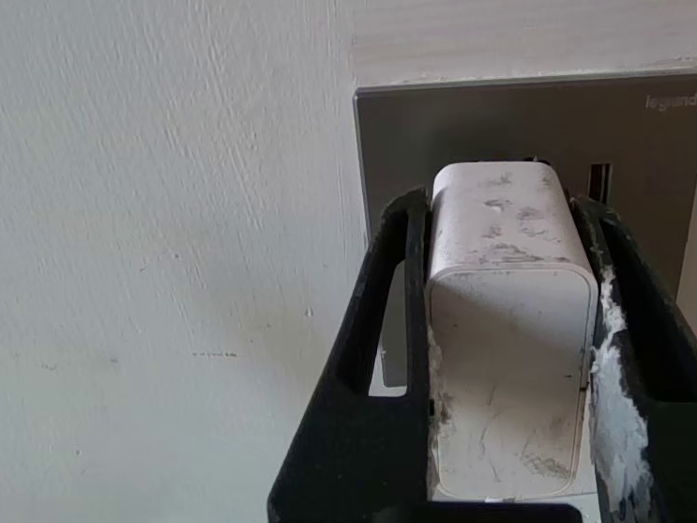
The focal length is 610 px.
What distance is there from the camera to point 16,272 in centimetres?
17.9

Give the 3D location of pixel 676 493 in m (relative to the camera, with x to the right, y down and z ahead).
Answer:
(0.035, 0.025, 0.062)

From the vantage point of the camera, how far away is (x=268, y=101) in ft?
0.491

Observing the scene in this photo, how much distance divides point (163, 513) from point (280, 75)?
0.511 ft

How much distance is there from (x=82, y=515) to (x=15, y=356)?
0.066m

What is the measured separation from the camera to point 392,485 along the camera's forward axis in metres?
0.068

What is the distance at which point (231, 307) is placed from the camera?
0.179 meters

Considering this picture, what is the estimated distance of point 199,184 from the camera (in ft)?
0.531

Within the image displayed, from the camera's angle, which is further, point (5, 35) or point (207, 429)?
point (207, 429)

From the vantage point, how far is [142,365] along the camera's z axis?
191 mm

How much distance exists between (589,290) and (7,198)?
0.147m

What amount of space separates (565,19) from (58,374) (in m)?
0.171

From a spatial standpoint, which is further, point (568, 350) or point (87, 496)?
point (87, 496)

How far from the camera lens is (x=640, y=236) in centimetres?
15.2

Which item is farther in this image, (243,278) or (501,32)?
(243,278)

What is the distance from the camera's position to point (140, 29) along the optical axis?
0.145 m

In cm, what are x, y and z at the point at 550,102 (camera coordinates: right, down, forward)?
(4.7, -3.7, 13.7)

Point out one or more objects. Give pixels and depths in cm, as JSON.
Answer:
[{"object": "white adapter", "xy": [509, 346], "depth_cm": 9.7}, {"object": "dark grey wall socket", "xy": [655, 140], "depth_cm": 13.9}]
